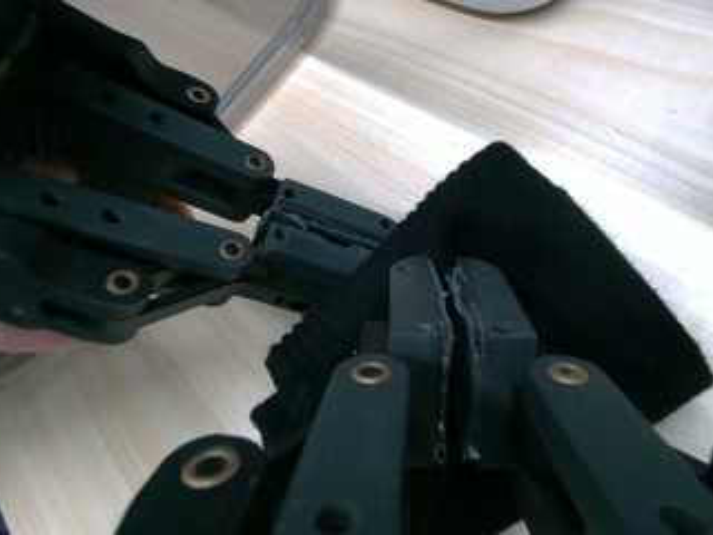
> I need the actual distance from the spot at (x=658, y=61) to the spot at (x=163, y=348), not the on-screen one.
0.193 m
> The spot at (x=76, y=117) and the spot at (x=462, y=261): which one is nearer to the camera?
the spot at (x=462, y=261)
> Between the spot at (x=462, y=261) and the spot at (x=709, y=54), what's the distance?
0.122 m
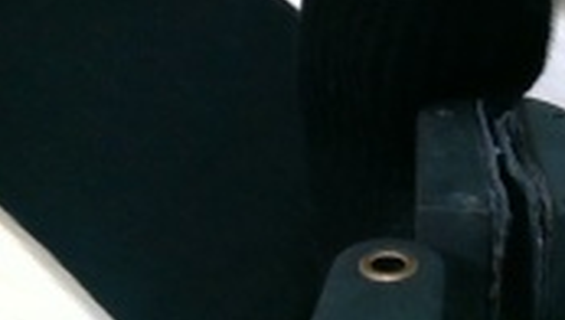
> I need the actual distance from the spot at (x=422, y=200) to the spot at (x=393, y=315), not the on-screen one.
0.019 m
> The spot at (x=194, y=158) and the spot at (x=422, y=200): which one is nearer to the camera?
the spot at (x=422, y=200)
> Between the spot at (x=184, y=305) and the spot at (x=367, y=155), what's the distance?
0.062 m
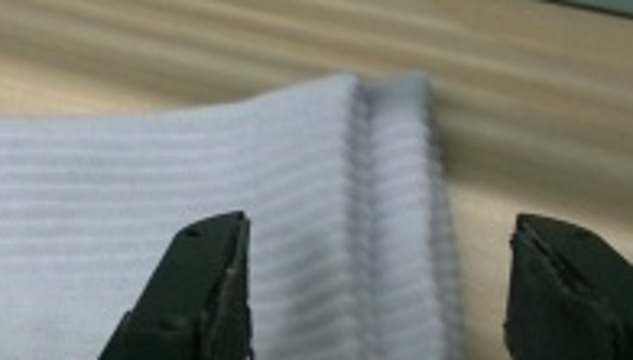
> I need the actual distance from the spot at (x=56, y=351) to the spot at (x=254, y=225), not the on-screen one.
0.044 m
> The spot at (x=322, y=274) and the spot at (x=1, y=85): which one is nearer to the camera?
the spot at (x=322, y=274)
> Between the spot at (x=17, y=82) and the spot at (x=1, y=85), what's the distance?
0.004 m
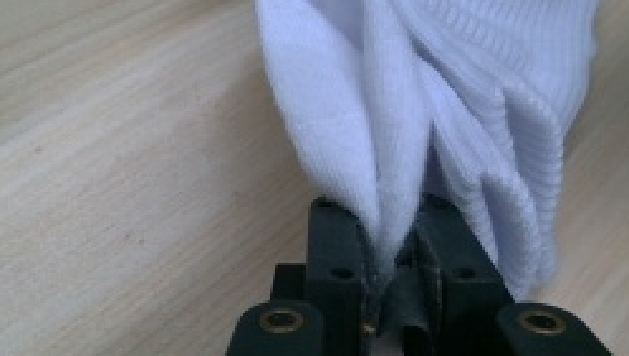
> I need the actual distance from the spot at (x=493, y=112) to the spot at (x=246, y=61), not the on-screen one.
0.072 m
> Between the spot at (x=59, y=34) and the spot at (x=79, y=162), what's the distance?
0.039 m
